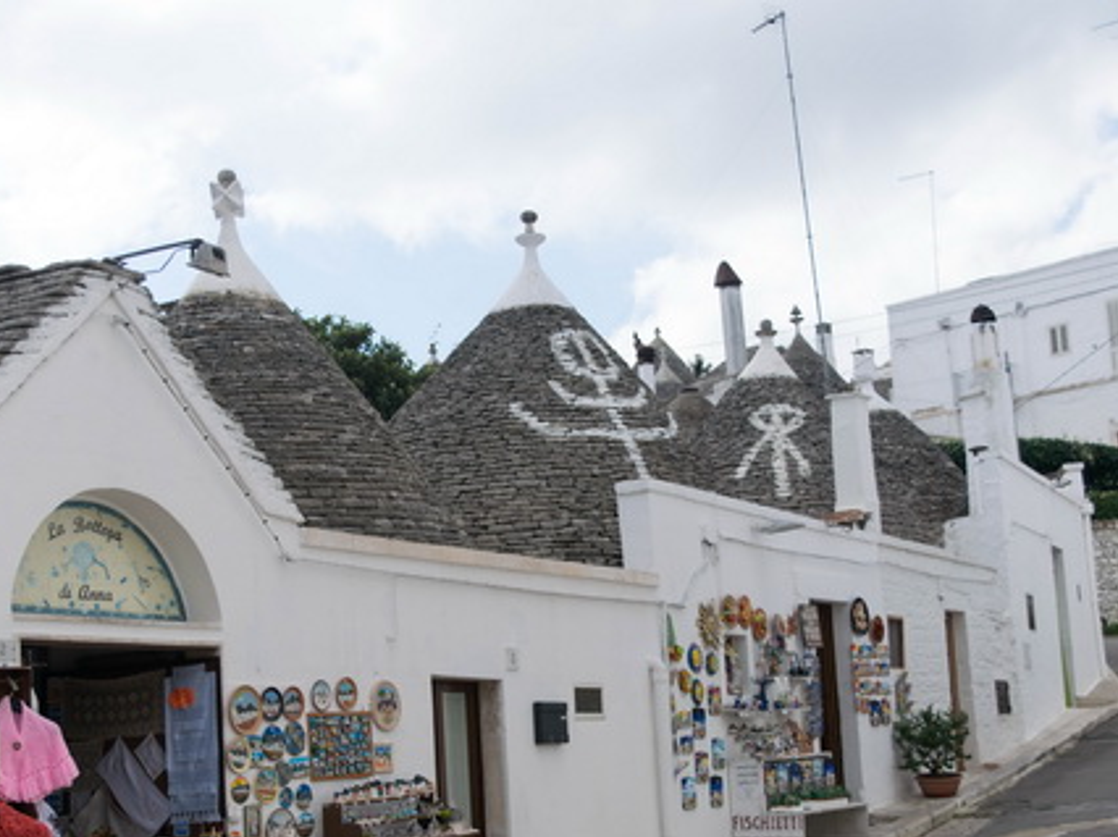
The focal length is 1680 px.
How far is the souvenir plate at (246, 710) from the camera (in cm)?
1022.7
